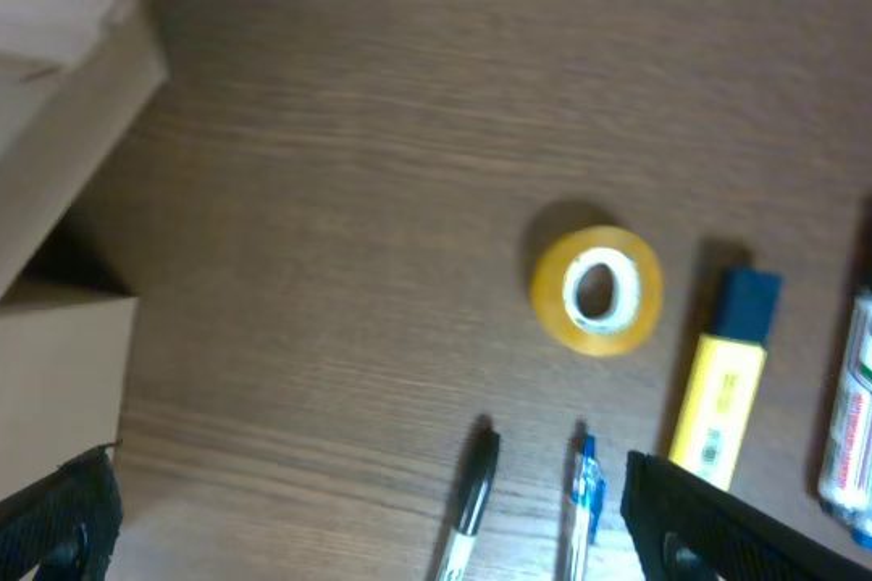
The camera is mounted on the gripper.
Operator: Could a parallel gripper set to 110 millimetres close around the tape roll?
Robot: Yes.
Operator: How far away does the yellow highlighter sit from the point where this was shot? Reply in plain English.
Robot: About 232 millimetres.
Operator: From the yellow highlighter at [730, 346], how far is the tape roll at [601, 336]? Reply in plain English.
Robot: Best guess: 57 millimetres.
